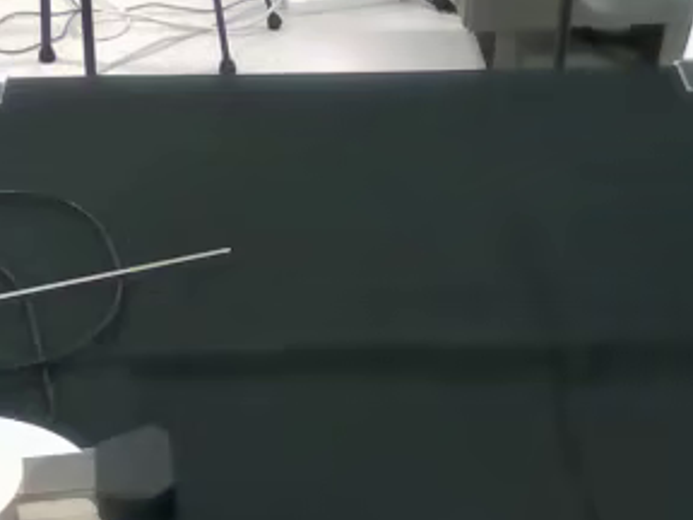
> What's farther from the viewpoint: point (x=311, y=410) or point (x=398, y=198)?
Point (x=398, y=198).
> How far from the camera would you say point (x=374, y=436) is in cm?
74.0cm.
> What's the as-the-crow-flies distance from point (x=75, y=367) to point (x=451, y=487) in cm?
21.6cm.
